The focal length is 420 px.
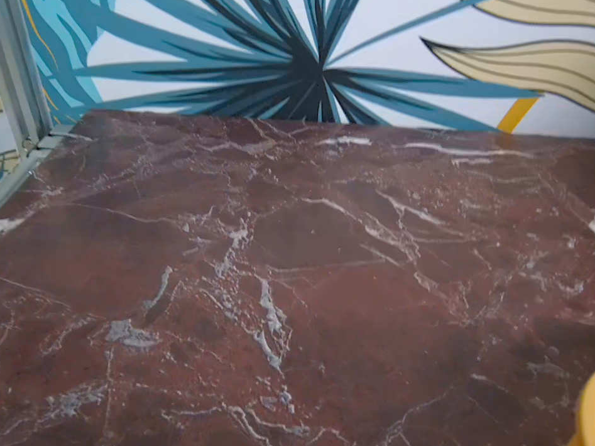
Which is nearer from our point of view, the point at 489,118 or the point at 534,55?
the point at 534,55

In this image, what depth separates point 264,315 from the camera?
253 millimetres

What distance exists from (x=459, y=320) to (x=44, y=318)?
24.9 cm

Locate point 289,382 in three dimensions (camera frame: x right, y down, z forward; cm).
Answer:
(-0.6, 7.9, 22.0)

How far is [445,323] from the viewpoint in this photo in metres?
0.27

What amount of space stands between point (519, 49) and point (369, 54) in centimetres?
13.9

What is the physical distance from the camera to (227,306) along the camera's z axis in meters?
0.26

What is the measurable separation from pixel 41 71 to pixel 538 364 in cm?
50.2

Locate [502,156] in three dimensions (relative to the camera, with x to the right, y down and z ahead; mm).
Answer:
(189, -58, 440)

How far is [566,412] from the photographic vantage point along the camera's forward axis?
227mm

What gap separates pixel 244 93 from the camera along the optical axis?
1.494ft

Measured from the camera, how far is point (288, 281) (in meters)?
0.28

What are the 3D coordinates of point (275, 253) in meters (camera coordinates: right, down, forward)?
(-0.017, 0.021, 0.298)

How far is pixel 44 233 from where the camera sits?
0.949 ft

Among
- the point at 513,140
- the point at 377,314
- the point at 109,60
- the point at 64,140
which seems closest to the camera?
the point at 377,314

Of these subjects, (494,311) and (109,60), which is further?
(109,60)

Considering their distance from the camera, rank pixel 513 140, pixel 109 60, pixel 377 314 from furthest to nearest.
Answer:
pixel 513 140 → pixel 109 60 → pixel 377 314

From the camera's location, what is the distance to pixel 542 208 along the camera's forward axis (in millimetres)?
375

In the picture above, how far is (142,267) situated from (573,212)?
1.111ft

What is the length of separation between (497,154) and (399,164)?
0.331 ft

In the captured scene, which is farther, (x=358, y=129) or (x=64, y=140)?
(x=358, y=129)

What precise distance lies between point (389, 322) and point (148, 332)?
143 millimetres

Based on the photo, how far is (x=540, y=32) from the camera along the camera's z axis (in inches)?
17.46
